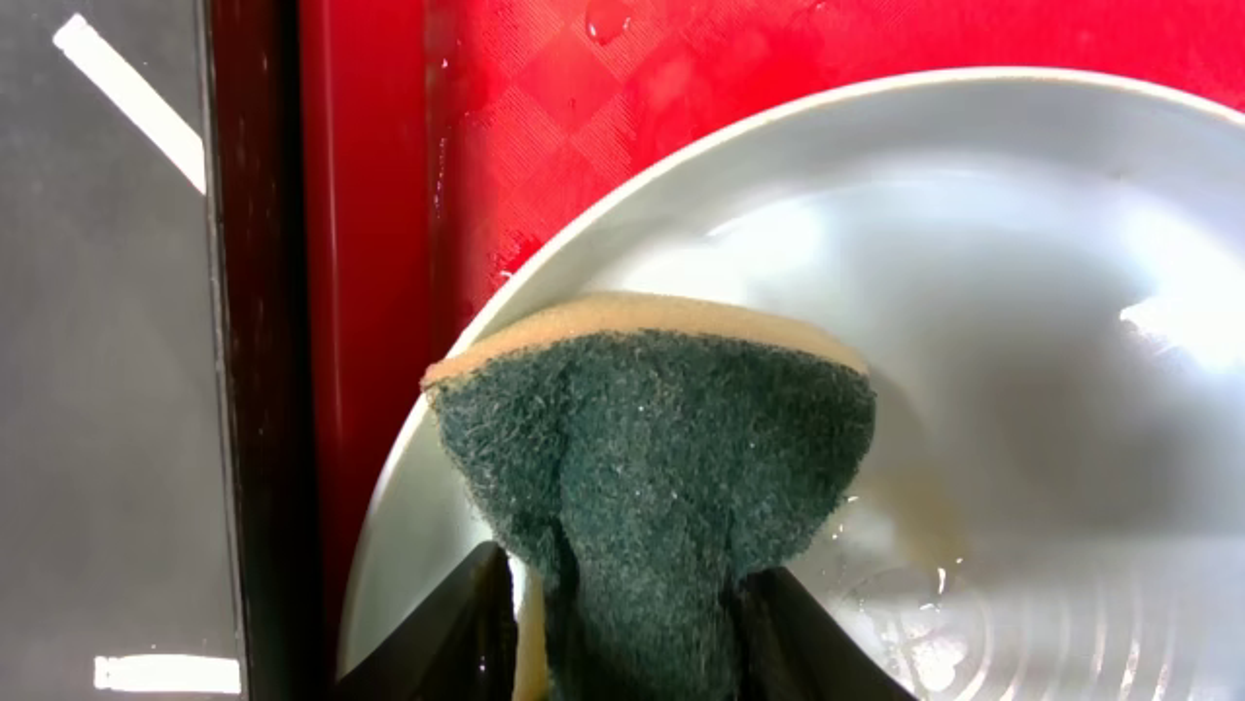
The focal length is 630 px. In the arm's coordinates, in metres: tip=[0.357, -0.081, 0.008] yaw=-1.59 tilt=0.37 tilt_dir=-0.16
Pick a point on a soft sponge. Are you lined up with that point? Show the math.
Soft sponge: at (652, 448)
Where the gripper would land: (617, 575)
Error right in the image ≈ 0.004 m
Error up in the image ≈ 0.021 m
Image right, in the arm's axes = (cos(yaw), sin(yaw)) = (cos(-1.59), sin(-1.59)) = (-0.019, -1.000)
Image up, in the arm's axes = (-sin(yaw), cos(yaw)) = (1.000, -0.019)
Move = error right * image right + error up * image up = 0.004 * (-0.019, -1.000) + 0.021 * (1.000, -0.019) = (0.021, -0.004) m
Target = tip + move = (0.357, -0.081) + (0.021, -0.004) = (0.378, -0.085) m
Distance to move = sqrt(0.021^2 + (-0.004)^2) = 0.021 m
Lined up (within 0.02 m)? 0.021 >= 0.02, so no
